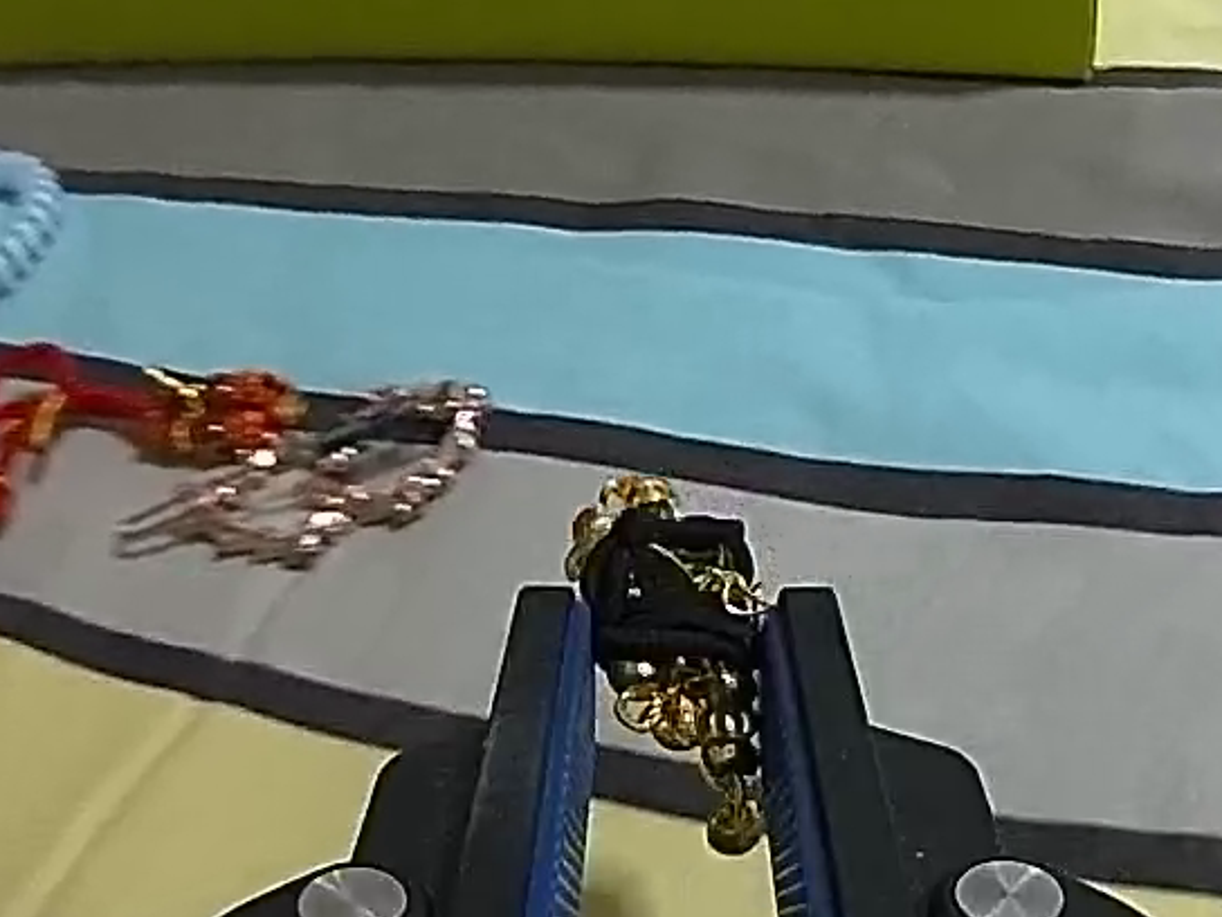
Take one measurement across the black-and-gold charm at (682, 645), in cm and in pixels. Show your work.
Physical size ≈ 3.7 cm
Edge pixels: (635, 478), (742, 852)
Size in the image = √((742 - 635)² + (852 - 478)²) = 389 px
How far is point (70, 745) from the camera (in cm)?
18.0
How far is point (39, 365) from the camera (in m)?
0.24
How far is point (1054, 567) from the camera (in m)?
0.18
